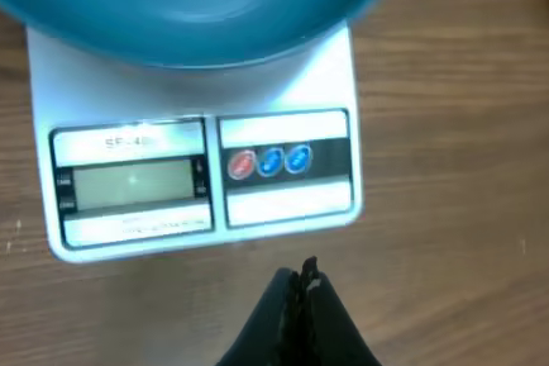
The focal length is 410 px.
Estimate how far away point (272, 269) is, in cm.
22.1
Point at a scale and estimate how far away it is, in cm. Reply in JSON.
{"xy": [196, 157], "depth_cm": 19.6}
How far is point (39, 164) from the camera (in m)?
0.179
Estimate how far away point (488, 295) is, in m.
0.253
